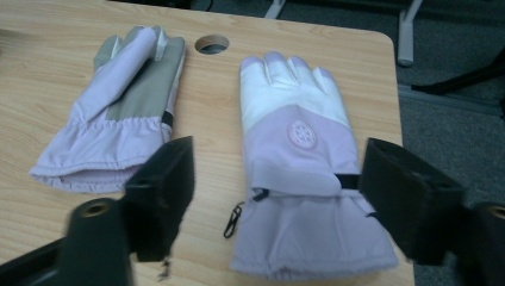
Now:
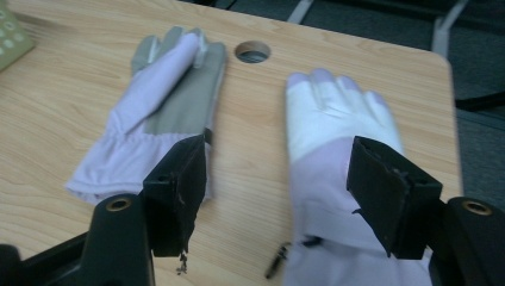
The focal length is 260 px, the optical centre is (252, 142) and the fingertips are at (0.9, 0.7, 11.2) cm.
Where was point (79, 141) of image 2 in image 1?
[45, 136]
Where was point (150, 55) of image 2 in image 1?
[112, 52]
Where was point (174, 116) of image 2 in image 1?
[136, 103]
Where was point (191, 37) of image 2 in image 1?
[147, 31]
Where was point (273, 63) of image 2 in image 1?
[231, 53]
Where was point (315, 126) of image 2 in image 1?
[263, 98]
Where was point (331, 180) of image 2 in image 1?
[279, 142]
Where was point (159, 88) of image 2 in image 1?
[119, 79]
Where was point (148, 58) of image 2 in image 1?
[110, 56]
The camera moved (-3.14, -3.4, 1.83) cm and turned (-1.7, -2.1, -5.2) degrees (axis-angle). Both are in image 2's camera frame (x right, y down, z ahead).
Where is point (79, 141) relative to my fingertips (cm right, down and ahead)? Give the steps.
In image 1: (45, 136)
Lens distortion: small
Corrected for the turn = (45, 136) rotated by (1.7, 2.1, 5.2) degrees = (61, 111)
Shift in y = 111 - 141 = -30 px
Pixels from centre = 111 - 142 = -31 px
Depth = (focal length · move down - pixels from centre · move ahead) / shift = (260 · (-3.4) - (-31) · 1.83) / (-30) = (-884 - (-56.73)) / (-30) = -827.27 / (-30) = 27.6 cm
Right of the camera ≈ -18.5 cm
Down from the camera ≈ -0.2 cm
Offset = (right, down, depth) - fingertips = (-18.5, -0.2, 27.6) - (0.9, 0.7, 11.2) = (-19.4, -0.9, 16.4) cm
Between the fingers? no
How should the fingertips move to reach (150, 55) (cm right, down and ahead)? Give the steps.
In image 1: (112, 52)
Lens distortion: small
Corrected for the turn = (112, 52) rotated by (1.7, 2.1, 5.2) degrees = (131, 33)
Shift in y = 33 - 55 = -22 px
Pixels from centre = 33 - 142 = -109 px
Depth = (focal length · move down - pixels from centre · move ahead) / shift = (260 · (-3.4) - (-109) · 1.83) / (-22) = (-884 - (-199.47)) / (-22) = -684.53 / (-22) = 31.1 cm
Right of the camera = (x - centre x) · depth / focal length = (150 - 252) · 31.1 / 260 = -12.2 cm
Down from the camera = (y - centre y) · depth / focal length = (55 - 142) · 31.1 / 260 = -10.4 cm
Offset = (right, down, depth) - fingertips = (-12.2, -10.4, 31.1) - (0.9, 0.7, 11.2) = (-13.1, -11.1, 19.9) cm
Between the fingers? no
